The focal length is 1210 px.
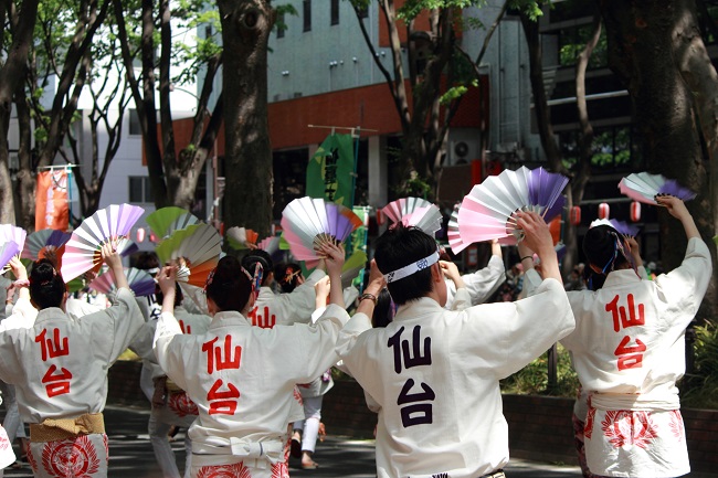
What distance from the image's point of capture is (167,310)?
6.20 m

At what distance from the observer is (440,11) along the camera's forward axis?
66.8 ft

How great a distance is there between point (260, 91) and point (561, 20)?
1860 centimetres

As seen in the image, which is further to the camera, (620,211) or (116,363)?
(620,211)

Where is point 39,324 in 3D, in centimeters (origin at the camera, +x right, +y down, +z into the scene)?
(-196, 52, 741)

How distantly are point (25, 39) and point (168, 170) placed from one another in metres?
3.99

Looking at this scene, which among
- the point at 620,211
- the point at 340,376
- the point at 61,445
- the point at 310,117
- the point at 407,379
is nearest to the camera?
the point at 407,379

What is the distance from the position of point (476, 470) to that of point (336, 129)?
100 feet

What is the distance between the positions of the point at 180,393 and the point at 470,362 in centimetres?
542

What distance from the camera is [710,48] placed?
27.2 metres

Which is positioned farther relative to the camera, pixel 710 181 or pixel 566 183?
pixel 710 181

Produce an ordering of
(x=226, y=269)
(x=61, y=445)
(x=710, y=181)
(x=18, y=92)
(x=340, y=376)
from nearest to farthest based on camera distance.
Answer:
(x=226, y=269)
(x=61, y=445)
(x=710, y=181)
(x=340, y=376)
(x=18, y=92)

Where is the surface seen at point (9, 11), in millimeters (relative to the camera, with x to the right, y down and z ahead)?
(-5824, -3791, 20203)

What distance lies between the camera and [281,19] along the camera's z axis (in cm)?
2838

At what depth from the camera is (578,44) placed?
3033 centimetres

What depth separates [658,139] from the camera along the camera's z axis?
11.7 metres

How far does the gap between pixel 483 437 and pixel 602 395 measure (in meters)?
2.00

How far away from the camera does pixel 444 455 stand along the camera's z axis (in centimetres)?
461

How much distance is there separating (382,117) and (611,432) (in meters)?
28.0

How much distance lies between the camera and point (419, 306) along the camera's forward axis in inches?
188

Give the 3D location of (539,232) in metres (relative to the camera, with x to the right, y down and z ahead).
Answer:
(0.70, -0.03, 4.70)

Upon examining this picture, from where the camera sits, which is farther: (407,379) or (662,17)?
(662,17)

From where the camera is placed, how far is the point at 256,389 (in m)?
5.79
